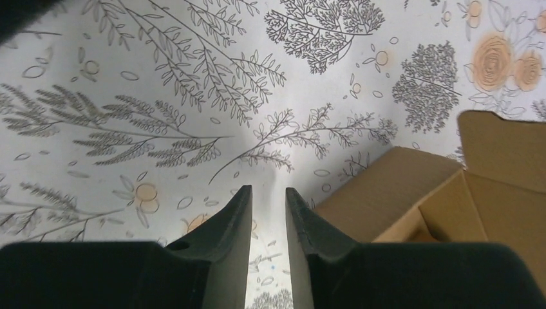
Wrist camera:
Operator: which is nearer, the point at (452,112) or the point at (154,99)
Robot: The point at (154,99).
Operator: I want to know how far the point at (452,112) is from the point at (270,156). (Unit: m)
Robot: Around 0.143 m.
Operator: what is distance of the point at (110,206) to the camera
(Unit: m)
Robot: Around 0.147 m.
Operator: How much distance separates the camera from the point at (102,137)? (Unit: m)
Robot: Around 0.139 m.
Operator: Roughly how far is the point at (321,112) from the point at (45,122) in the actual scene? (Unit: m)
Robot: Around 0.145 m.
